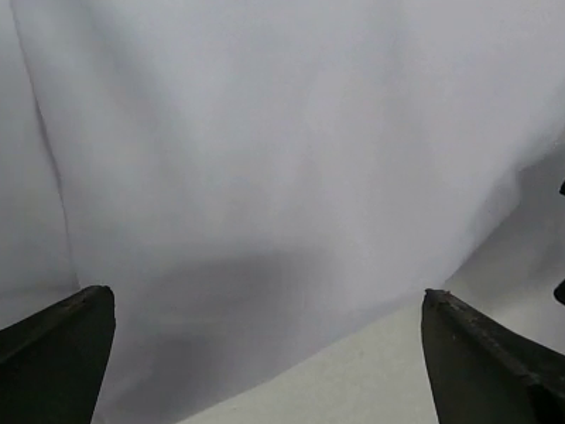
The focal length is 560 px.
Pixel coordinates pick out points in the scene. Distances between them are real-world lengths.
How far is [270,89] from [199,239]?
2.53 inches

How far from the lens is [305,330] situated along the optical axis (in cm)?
25.7

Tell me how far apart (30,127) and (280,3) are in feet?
0.331

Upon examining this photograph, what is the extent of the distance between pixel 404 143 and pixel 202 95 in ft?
0.346

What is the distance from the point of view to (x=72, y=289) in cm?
19.5

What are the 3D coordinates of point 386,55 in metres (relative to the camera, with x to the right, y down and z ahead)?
(0.045, -0.068, 0.245)

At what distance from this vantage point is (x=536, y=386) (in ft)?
0.264

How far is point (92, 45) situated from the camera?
18.0 cm

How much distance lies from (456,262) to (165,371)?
0.554 ft

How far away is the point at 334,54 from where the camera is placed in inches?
9.06

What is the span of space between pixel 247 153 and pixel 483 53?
0.140 meters

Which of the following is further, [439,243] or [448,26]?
[439,243]

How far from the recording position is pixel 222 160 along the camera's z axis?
0.214 m

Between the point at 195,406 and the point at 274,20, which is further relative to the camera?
the point at 195,406

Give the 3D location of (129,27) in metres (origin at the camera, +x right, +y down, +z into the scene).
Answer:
(-0.050, -0.061, 0.185)

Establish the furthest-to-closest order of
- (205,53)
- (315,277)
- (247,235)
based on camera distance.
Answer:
(315,277) > (247,235) > (205,53)

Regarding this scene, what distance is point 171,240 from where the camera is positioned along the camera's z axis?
20.9cm

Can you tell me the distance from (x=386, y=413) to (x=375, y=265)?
9.5 cm

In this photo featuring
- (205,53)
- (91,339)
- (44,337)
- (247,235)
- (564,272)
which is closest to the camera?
(44,337)

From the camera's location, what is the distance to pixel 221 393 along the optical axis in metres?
0.240

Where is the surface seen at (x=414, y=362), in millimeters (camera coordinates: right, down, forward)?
(74, 85, 307)

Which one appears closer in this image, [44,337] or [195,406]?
[44,337]

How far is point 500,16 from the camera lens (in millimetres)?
278
